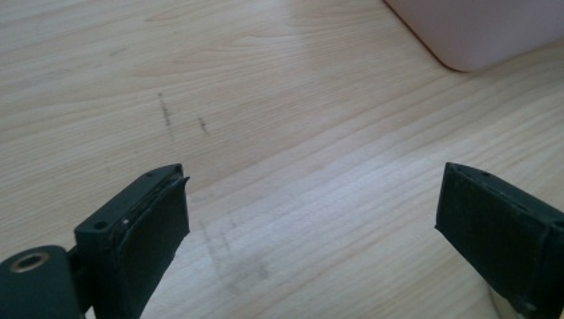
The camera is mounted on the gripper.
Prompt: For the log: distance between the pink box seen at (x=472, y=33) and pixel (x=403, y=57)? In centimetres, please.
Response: approximately 5 cm

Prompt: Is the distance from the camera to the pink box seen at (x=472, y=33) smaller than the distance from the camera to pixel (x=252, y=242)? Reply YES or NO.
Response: NO

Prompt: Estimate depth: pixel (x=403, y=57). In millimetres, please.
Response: approximately 218 mm

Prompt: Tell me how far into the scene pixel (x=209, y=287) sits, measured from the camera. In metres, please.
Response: approximately 0.14 m

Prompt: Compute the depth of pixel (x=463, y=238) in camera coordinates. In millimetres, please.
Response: approximately 83 mm

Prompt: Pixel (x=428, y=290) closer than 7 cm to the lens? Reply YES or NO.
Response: NO

